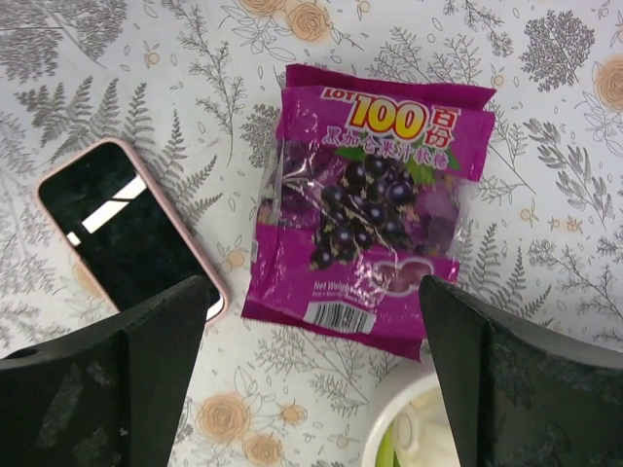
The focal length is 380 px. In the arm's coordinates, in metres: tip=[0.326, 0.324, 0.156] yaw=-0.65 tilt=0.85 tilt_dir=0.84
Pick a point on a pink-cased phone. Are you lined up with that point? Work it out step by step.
Pink-cased phone: at (152, 185)
Where the gripper would land, going straight down: (301, 267)
Error right in the image ≈ -0.103 m
Error up in the image ≈ 0.054 m
Image right, in the arm's axes = (cos(yaw), sin(yaw)) = (cos(-0.65), sin(-0.65)) = (0.796, -0.605)
Image up, in the arm's axes = (-sin(yaw), cos(yaw)) = (0.605, 0.796)
Move = error right × image right + error up × image up = -0.103 × (0.796, -0.605) + 0.054 × (0.605, 0.796) = (-0.049, 0.105) m
New position = tip + move = (0.326, 0.324) + (-0.049, 0.105) = (0.277, 0.429) m
Distance to move = √((-0.049)² + 0.105²) = 0.116 m
Lined up (within 0.02 m)? 0.116 ≥ 0.02, so no
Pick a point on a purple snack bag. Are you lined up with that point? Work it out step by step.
Purple snack bag: at (357, 213)
Where the gripper would land, going straight down: (301, 267)
Error right in the image ≈ 0.031 m
Error up in the image ≈ 0.031 m
Image right, in the arm's axes = (cos(yaw), sin(yaw)) = (cos(-0.65), sin(-0.65)) = (0.796, -0.605)
Image up, in the arm's axes = (-sin(yaw), cos(yaw)) = (0.605, 0.796)
Move = error right × image right + error up × image up = 0.031 × (0.796, -0.605) + 0.031 × (0.605, 0.796) = (0.043, 0.006) m
New position = tip + move = (0.326, 0.324) + (0.043, 0.006) = (0.369, 0.330) m
Distance to move = √(0.043² + 0.006²) = 0.043 m
Lined up (within 0.02 m)? 0.043 ≥ 0.02, so no
